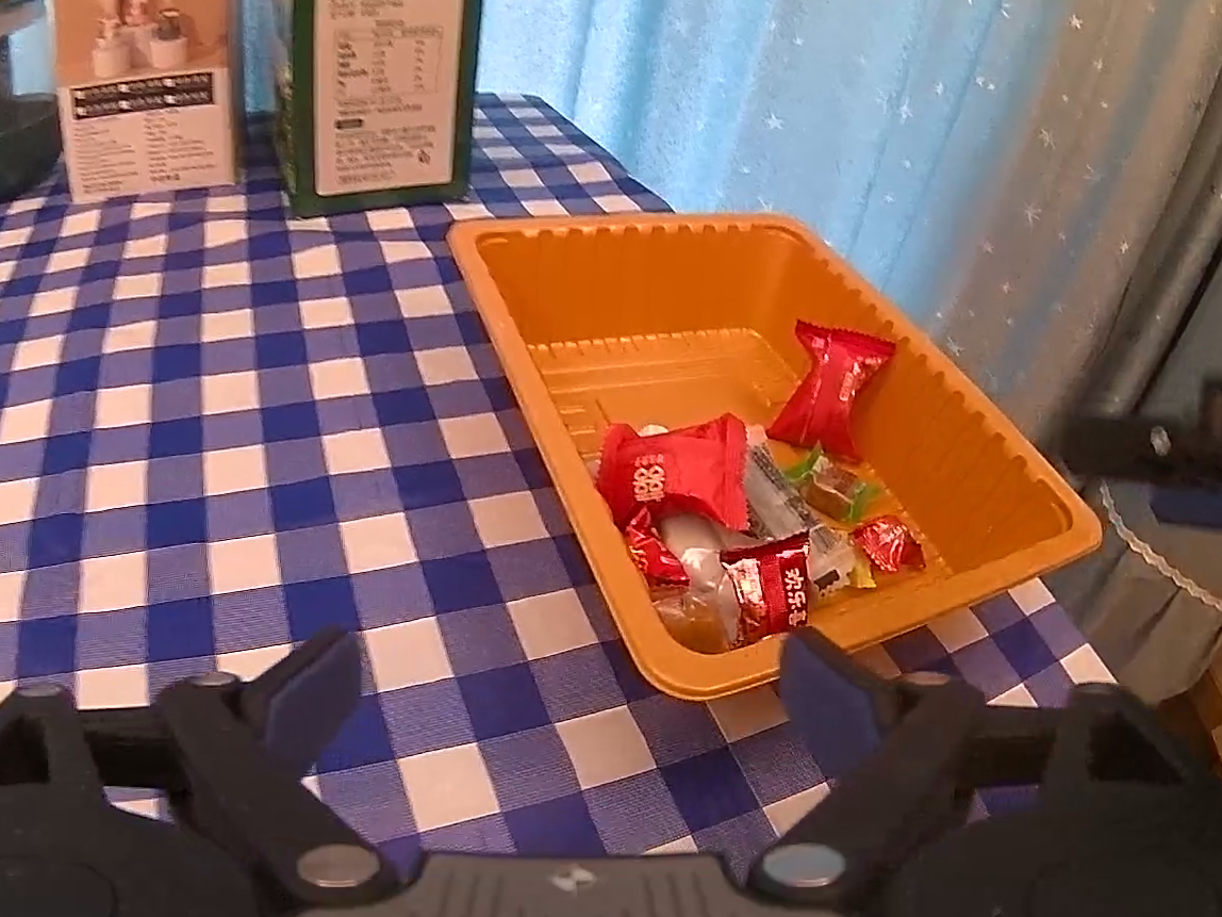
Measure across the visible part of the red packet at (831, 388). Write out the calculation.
Actual span ≈ 5.9 cm
Edge pixels: (816, 446), (847, 331)
Span in the image = sqrt((847 - 816)^2 + (446 - 331)^2) = 119 px
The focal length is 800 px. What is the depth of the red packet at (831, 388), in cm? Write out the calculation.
Distance from the camera = focal length * actual span / span in the image = 800 * 5.9 / 119 = 39.7 cm
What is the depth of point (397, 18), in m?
0.432
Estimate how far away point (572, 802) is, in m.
0.240
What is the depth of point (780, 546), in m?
0.277
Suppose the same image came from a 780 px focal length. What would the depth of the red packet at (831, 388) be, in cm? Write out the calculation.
Distance from the camera = focal length * actual span / span in the image = 780 * 5.9 / 119 = 38.7 cm
